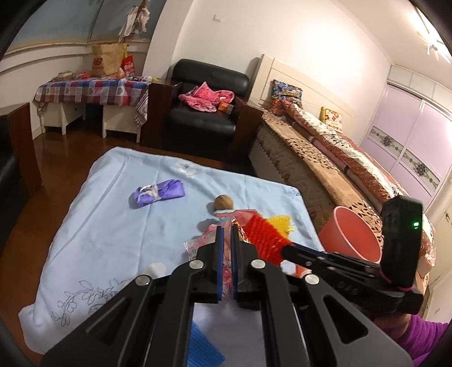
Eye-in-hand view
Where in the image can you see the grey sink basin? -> This photo doesn't show any grey sink basin.
Find a pink bucket and give the pixel. -> (350, 234)
How wide is the purple wrapper, so I know how far to open the claw, in centimeters? Tell me briefly. -> Maybe 3.1 centimeters.
Give the pixel coordinates of a black armchair. -> (206, 113)
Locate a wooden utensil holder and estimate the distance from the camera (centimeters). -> I don't see the wooden utensil holder anywhere in the frame.
